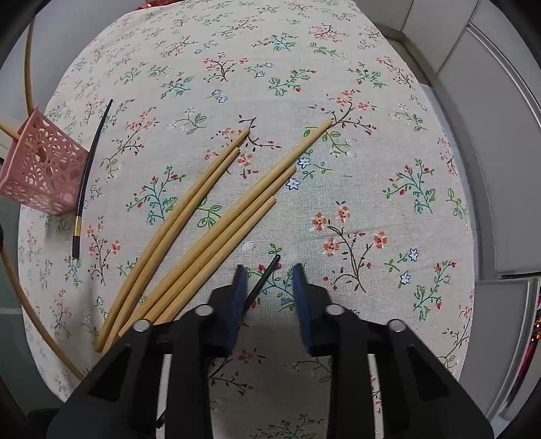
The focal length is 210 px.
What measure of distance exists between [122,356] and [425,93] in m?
0.319

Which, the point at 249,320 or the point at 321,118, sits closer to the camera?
the point at 249,320

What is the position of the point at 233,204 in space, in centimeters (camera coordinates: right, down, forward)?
(-2.4, -1.1, 13.2)

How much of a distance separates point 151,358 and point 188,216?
0.098 meters

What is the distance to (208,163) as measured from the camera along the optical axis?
14.4 cm

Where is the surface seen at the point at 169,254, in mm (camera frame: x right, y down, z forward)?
(-70, 23, 132)

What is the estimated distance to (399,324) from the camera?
6.7cm

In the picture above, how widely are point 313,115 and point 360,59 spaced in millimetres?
120

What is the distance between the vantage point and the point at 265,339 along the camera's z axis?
115 millimetres

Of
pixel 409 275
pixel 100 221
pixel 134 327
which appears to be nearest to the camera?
pixel 134 327

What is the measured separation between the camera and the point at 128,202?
143mm

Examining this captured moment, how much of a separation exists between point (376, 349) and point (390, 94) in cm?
21.1

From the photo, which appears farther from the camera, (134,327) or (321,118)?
(321,118)

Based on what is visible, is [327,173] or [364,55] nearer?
[327,173]

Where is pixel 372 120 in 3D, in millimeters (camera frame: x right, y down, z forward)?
(85, -85, 145)

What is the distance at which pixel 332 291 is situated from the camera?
120mm

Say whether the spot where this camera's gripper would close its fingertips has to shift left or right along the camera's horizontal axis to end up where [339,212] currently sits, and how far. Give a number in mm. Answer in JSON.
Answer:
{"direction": "right", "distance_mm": 44}

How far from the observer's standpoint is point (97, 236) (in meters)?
0.138

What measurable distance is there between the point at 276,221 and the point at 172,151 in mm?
103

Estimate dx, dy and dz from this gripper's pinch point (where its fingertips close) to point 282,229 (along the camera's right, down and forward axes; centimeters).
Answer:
(0.7, -3.1, 0.1)

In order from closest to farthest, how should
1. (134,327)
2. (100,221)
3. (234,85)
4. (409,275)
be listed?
(134,327) → (409,275) → (100,221) → (234,85)

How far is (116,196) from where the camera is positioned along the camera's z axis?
145 mm

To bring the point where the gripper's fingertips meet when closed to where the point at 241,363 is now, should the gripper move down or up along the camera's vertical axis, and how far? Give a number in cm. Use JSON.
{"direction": "down", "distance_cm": 5.7}

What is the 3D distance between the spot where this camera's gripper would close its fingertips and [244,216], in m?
0.043

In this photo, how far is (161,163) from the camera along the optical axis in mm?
148

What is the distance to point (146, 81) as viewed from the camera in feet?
0.575

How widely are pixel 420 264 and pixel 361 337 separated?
0.093 m
